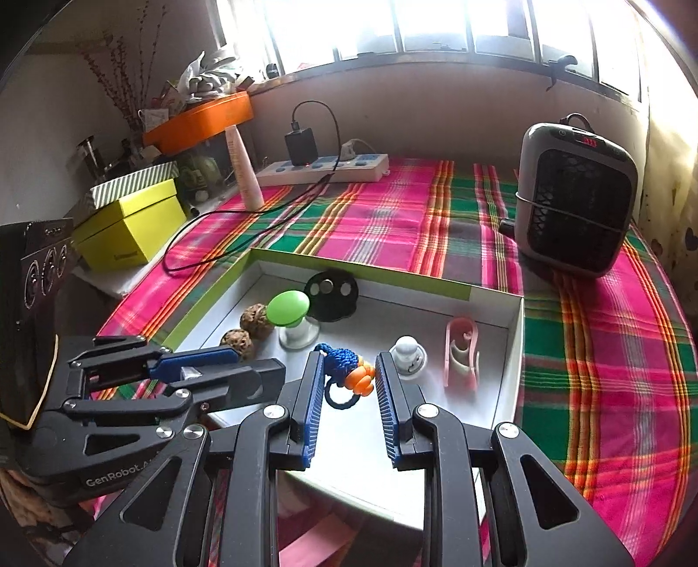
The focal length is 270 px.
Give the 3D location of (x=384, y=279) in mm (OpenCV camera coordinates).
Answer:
(27, -9, 197)

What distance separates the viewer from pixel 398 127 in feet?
1.520

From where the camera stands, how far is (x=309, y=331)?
0.203m

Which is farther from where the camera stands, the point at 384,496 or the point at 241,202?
the point at 241,202

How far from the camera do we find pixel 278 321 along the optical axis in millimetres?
180

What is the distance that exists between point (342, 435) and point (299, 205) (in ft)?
1.074

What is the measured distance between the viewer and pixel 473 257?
0.774 ft

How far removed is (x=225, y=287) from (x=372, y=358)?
148mm

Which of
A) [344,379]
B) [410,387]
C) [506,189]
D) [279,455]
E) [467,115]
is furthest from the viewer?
[467,115]

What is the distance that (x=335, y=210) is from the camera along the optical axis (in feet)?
1.109

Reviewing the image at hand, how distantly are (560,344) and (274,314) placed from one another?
21.6cm

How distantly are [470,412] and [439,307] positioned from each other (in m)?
0.080

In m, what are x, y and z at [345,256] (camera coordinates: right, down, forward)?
(-0.002, -0.036, 0.268)

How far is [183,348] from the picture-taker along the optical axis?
19.6cm

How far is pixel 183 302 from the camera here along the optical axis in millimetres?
271

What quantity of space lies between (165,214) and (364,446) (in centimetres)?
50.7

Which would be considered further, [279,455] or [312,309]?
[312,309]

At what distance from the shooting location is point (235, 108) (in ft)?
1.468

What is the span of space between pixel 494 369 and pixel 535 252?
126 mm

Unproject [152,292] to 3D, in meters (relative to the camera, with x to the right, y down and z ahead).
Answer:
(-0.272, 0.000, 0.304)

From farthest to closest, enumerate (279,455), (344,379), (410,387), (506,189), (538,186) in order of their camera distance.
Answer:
(506,189), (538,186), (344,379), (410,387), (279,455)

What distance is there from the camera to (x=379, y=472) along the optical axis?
0.126 m

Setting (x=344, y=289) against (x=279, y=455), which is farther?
(x=344, y=289)
